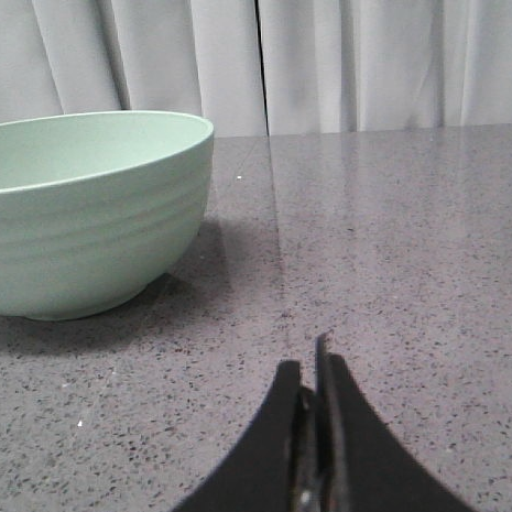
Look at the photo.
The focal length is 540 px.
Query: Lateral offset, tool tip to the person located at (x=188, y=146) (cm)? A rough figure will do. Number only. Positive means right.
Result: no person in this image
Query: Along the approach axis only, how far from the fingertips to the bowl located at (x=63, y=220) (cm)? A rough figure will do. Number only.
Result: 14
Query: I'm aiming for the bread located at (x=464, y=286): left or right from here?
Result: bread not found
